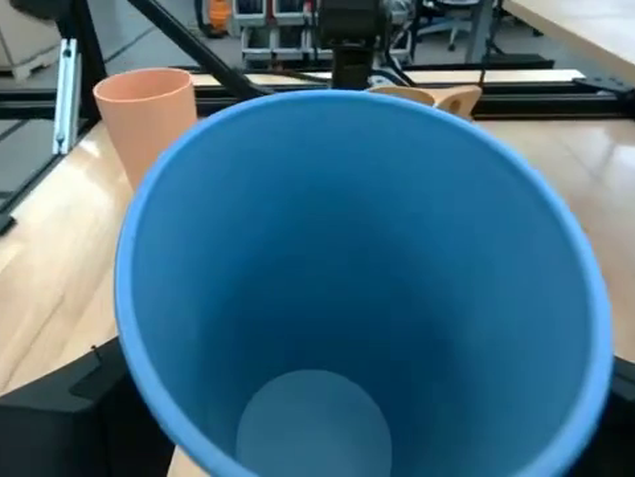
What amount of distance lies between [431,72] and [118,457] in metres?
0.77

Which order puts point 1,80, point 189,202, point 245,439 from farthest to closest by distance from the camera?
point 1,80 → point 245,439 → point 189,202

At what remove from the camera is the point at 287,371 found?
0.15 m

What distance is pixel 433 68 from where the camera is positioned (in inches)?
29.55

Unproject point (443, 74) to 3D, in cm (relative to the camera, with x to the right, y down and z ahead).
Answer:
(20.2, -26.3, 70.4)

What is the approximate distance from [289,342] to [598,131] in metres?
0.57

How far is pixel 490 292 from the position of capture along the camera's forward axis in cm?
9.2

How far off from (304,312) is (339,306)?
11 millimetres

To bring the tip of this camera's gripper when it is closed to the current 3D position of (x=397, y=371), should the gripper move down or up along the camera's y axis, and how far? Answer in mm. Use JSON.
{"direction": "down", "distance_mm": 22}

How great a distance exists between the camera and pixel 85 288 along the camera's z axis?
32.8 cm

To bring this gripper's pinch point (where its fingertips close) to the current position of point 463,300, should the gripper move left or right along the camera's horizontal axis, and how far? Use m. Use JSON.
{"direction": "right", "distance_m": 0.031}

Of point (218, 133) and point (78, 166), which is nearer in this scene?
point (218, 133)

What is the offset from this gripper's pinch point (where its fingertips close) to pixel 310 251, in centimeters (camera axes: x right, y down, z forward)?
(-0.5, -1.6, 1.0)

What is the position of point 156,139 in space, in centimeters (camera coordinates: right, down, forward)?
(-12.3, -7.5, 31.8)

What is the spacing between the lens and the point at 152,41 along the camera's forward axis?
399.3 cm

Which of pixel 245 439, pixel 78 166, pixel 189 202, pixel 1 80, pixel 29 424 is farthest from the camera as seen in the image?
pixel 1 80

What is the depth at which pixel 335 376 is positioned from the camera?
0.15m

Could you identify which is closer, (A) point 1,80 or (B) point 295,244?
(B) point 295,244

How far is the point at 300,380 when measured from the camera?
0.506 ft

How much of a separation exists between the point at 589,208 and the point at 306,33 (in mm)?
1885

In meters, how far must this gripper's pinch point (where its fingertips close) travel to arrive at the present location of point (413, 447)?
0.05

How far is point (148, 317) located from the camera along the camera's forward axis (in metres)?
0.07

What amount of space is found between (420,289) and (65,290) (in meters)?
0.31

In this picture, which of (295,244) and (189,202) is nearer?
(189,202)

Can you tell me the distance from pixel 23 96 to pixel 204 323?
0.71m

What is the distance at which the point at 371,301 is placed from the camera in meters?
0.13

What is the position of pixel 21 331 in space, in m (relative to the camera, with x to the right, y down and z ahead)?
(-0.214, 0.068, 0.292)
